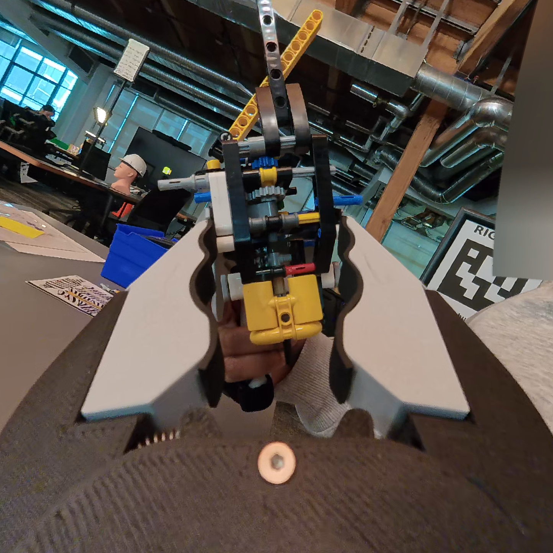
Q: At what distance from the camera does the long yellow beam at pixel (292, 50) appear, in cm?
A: Depth: 16.2 centimeters.
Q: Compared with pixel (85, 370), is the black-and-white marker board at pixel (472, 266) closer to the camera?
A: Nope.
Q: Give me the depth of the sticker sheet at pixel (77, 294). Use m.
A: Looks like 0.470 meters.
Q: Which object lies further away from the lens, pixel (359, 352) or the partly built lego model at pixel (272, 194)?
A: The partly built lego model at pixel (272, 194) is deeper.
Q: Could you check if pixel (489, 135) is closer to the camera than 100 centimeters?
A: Nope.
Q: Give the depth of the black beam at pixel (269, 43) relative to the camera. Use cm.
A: It's roughly 15.4 centimeters from the lens.
